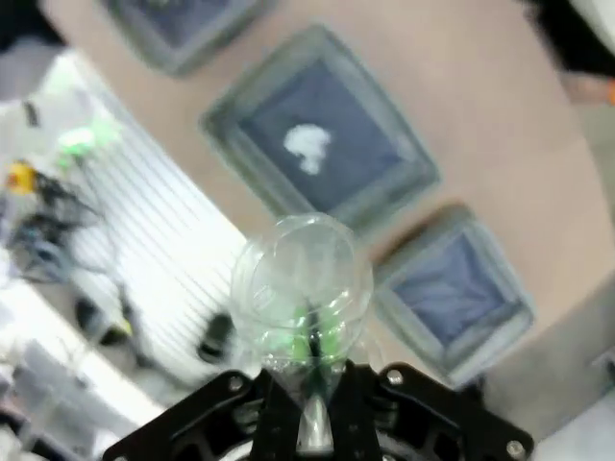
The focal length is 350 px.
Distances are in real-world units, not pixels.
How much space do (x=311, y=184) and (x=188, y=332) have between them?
0.545 m

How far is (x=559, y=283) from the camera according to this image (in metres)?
0.598

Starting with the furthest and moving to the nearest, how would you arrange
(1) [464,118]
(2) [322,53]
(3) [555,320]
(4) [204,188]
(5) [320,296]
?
(3) [555,320]
(4) [204,188]
(1) [464,118]
(2) [322,53]
(5) [320,296]

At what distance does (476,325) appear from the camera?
0.624 m

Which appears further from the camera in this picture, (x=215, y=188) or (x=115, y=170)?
(x=115, y=170)

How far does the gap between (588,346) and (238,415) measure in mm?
2642

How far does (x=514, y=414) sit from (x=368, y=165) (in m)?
2.479

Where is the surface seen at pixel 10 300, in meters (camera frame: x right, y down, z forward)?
(-0.802, 0.163, 0.696)

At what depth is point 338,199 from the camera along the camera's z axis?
1.760 feet

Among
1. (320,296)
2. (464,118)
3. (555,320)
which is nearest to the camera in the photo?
(320,296)

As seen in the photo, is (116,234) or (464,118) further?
(116,234)

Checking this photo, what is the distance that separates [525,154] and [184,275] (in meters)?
0.738

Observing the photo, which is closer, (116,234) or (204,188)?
(204,188)

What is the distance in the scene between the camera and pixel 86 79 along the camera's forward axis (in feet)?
1.934

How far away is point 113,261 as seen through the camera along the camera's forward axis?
76.5 cm

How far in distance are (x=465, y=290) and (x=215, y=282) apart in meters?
0.534

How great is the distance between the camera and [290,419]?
8.6 cm

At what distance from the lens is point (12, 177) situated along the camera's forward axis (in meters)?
0.626

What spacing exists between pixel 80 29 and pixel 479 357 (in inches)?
36.94

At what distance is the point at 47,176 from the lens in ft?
2.112

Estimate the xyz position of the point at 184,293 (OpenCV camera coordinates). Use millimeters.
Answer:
(-287, 127, 796)

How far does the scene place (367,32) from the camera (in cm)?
43.9

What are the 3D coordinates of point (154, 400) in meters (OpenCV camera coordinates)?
(-0.419, 0.444, 0.837)
